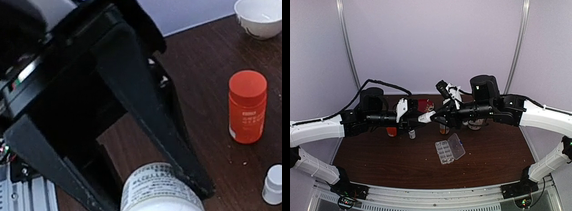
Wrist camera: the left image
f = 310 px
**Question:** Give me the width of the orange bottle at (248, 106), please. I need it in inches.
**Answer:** 2.0 in, roughly.

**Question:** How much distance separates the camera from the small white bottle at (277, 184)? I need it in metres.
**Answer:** 0.348 m or so.

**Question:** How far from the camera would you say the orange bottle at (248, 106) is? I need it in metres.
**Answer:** About 0.399 m from the camera.

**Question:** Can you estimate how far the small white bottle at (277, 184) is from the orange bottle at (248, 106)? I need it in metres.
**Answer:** Somewhere around 0.110 m.

